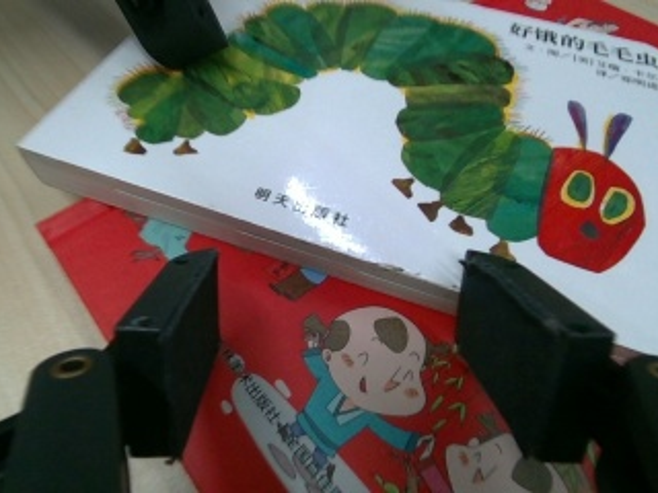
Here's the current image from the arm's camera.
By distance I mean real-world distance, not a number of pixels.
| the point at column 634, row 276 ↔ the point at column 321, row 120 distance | 9.0cm |
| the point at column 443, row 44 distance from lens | 15.8cm |
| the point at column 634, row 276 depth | 11.3cm |
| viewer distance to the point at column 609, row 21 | 19.8cm |
